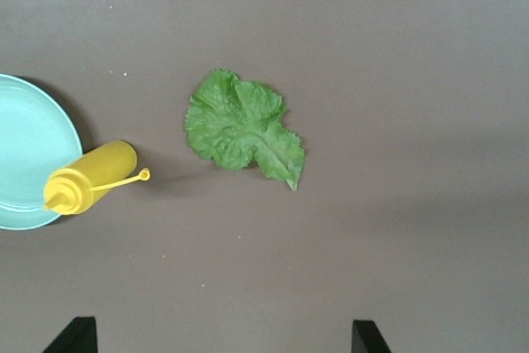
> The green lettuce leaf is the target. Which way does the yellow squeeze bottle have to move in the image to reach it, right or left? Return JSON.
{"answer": "right"}
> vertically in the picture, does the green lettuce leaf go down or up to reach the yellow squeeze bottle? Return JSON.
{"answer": "down"}
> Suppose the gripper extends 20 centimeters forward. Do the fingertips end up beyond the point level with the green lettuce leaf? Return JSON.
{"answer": false}
